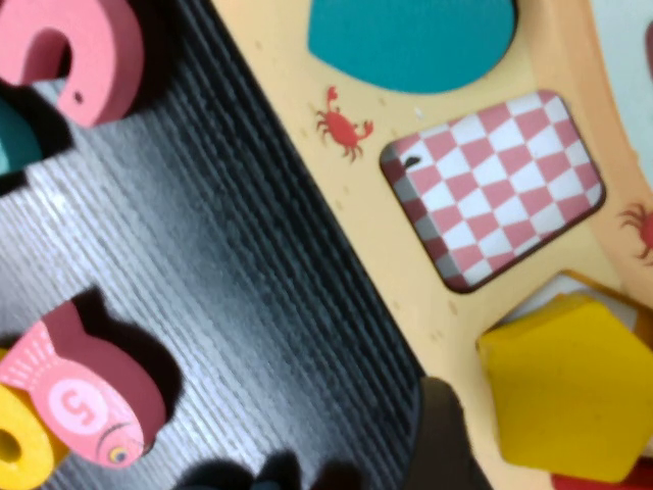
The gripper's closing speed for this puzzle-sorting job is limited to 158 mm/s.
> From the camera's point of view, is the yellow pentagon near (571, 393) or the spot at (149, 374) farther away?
spot at (149, 374)
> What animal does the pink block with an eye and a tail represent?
A fish
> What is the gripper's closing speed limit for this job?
The gripper's closing speed limit is 158 mm/s.
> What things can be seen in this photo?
A puzzle board with crab pictures and a checkered recess, a yellow block, teal pieces, a pink fish block, a pink curved block, and a yellow piece with a hole on a dark ridged surface.
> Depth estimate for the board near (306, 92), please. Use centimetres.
11.8
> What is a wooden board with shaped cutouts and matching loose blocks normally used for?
Shape-matching play for children
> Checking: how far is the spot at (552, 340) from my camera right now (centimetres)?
11.7
